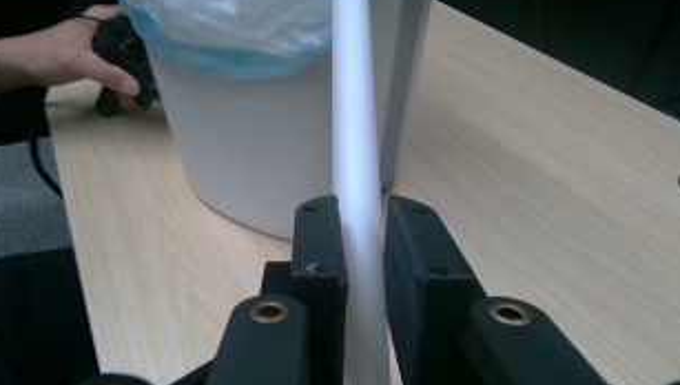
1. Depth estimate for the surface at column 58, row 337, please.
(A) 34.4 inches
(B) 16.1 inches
(B)
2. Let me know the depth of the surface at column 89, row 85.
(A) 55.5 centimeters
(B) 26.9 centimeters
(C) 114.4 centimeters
(A)
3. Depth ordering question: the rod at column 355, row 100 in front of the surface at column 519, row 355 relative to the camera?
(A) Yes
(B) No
(B)
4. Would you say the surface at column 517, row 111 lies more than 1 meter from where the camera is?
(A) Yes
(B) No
(B)
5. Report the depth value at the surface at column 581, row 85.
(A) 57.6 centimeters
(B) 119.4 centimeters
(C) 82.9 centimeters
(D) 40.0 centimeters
(A)
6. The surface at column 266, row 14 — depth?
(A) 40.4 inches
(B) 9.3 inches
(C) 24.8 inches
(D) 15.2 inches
(B)
